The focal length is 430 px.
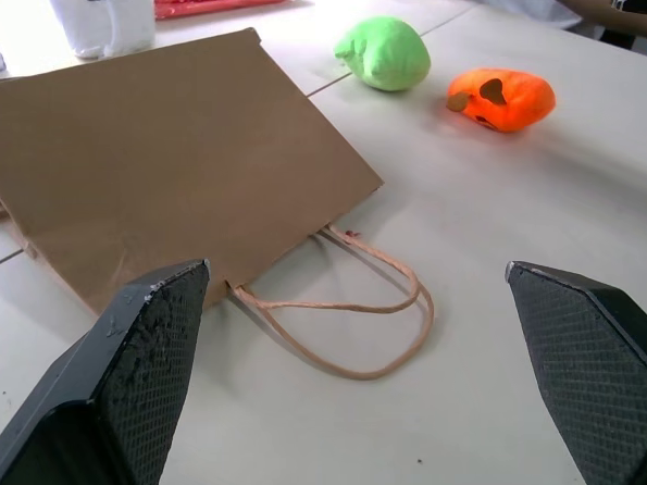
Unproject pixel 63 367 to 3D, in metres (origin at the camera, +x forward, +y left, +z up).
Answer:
(0.060, 0.037, -0.018)

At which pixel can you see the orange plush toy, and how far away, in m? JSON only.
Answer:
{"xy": [501, 99], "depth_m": 0.372}

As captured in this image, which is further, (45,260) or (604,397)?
(45,260)

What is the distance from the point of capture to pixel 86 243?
0.205 meters

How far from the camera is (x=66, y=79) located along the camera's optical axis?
223 mm

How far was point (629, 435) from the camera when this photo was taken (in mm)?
64

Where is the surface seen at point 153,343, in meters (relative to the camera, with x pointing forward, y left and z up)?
(0.070, 0.028, -0.017)

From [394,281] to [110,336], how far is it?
207 millimetres

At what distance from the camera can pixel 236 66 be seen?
0.964ft

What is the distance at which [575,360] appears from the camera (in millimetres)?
77

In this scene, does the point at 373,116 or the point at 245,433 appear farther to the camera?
the point at 373,116

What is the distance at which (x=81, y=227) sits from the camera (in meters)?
0.206

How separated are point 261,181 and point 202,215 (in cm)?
4.6

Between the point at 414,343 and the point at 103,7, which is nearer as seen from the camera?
the point at 414,343

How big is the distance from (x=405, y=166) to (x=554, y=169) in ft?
0.440

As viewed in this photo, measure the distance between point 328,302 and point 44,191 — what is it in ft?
0.504

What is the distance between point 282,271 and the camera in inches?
9.92

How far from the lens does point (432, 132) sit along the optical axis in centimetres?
38.5
